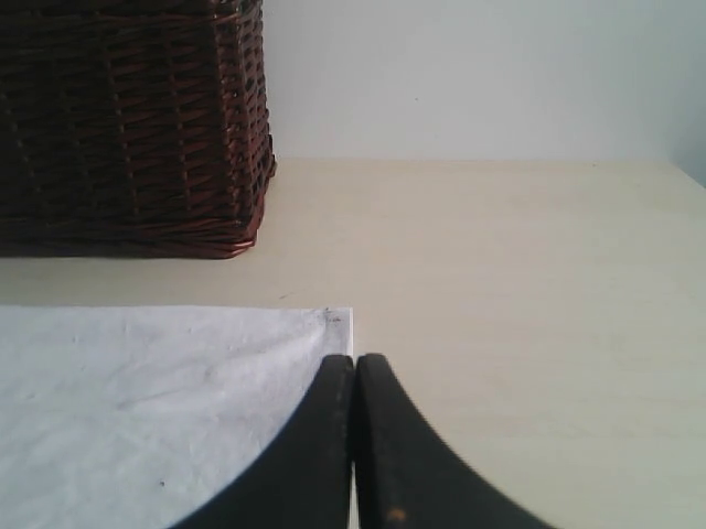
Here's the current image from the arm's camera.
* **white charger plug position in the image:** Not visible.
* **Euclidean distance the basket at pixel (122, 122) to the spot at (142, 42) (centimeters):** 6.8
